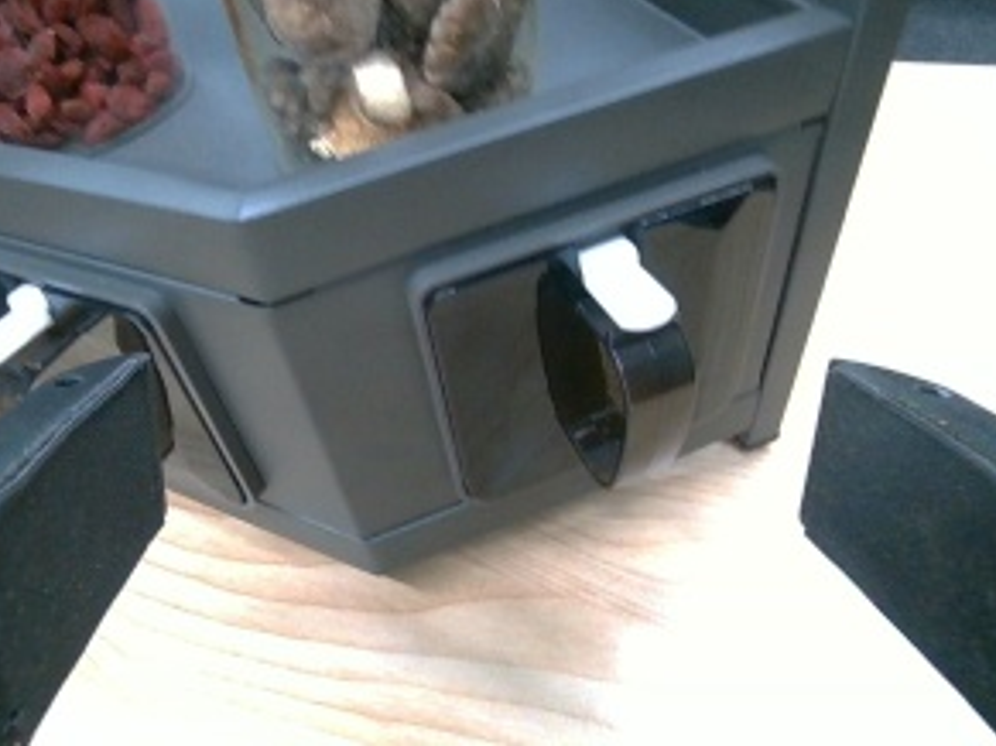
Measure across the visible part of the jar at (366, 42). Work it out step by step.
Physical size ≈ 5.8 cm
Edge pixels: (237, 42), (532, 42)
Size in pixels = 532 - 237 = 295 px
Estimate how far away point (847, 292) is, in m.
0.287
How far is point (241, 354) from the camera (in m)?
0.161
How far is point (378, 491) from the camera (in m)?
0.191
